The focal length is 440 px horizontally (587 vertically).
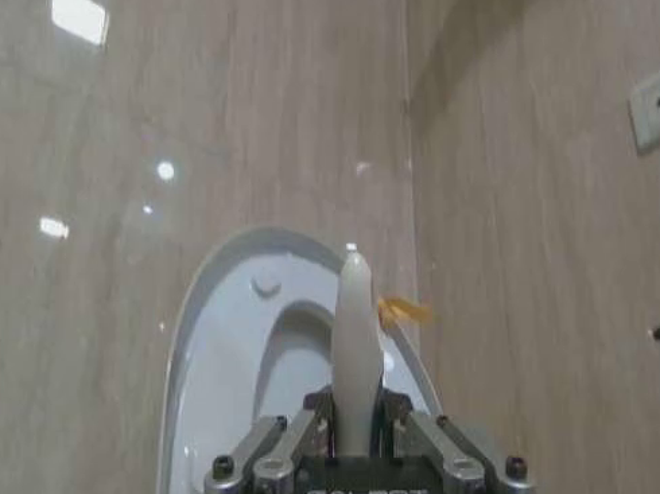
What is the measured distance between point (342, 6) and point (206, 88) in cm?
50.5

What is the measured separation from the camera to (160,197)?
2.669 ft

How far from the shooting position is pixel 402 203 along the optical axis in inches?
45.41

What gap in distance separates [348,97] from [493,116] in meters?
0.368

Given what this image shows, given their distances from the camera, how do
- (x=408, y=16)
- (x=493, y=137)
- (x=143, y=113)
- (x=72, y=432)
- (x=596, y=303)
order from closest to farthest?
1. (x=72, y=432)
2. (x=596, y=303)
3. (x=143, y=113)
4. (x=493, y=137)
5. (x=408, y=16)

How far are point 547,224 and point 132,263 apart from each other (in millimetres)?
774

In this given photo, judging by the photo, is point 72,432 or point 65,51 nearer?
point 72,432

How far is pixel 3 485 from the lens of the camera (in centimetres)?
59.2

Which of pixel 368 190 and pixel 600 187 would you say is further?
pixel 368 190

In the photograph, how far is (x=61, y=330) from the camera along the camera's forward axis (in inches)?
26.61

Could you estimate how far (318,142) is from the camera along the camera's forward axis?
3.480ft

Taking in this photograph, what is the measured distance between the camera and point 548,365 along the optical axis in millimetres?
785

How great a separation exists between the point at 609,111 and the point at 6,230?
3.349 ft

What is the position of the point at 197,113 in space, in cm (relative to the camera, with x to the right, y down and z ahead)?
(-27.0, -20.2, 90.1)

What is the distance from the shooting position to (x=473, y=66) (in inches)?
43.57

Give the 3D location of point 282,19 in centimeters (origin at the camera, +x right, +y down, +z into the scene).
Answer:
(-11.9, -42.3, 110.2)

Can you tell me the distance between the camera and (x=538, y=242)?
0.854 meters
